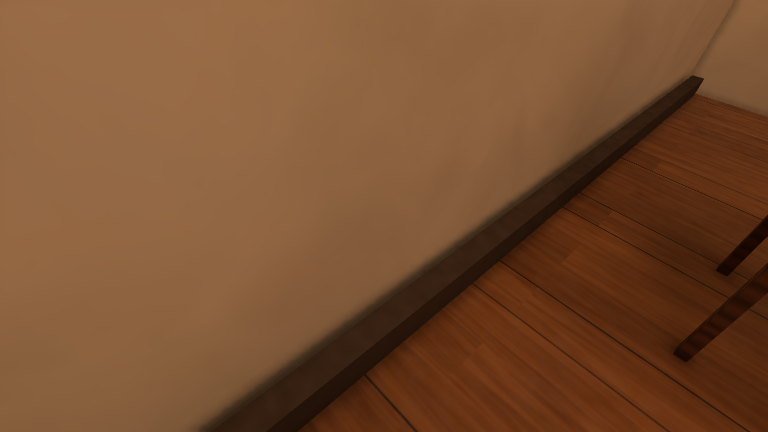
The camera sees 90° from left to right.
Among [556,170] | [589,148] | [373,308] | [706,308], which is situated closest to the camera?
[373,308]

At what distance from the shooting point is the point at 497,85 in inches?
29.18

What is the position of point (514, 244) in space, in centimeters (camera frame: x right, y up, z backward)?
(38.7, -8.5, -114.8)

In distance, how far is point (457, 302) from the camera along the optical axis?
1.000 meters

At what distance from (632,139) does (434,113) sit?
1.344 m

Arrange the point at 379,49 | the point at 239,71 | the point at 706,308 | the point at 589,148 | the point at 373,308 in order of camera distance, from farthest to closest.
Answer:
the point at 589,148
the point at 706,308
the point at 373,308
the point at 379,49
the point at 239,71

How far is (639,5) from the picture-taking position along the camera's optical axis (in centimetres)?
105.3

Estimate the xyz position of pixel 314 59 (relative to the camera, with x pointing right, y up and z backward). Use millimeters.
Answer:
(-77, 173, -427)

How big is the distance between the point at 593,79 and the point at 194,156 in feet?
3.674

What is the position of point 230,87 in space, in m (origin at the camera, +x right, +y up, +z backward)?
(-0.150, 0.125, -0.377)

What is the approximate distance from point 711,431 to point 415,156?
0.840m

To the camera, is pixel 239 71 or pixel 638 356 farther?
pixel 638 356

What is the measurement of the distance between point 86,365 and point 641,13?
1457 mm

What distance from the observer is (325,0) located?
399mm

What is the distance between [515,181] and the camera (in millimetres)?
1103

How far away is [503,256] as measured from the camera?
44.57 inches

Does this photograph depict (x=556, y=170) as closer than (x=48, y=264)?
No

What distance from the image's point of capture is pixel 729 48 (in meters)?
2.069

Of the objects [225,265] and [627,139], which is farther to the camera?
[627,139]

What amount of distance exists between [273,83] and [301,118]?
58mm

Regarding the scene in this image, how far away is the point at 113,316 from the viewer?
42.1 cm

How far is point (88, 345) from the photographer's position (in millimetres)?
418

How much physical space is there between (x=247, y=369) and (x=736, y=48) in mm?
2768
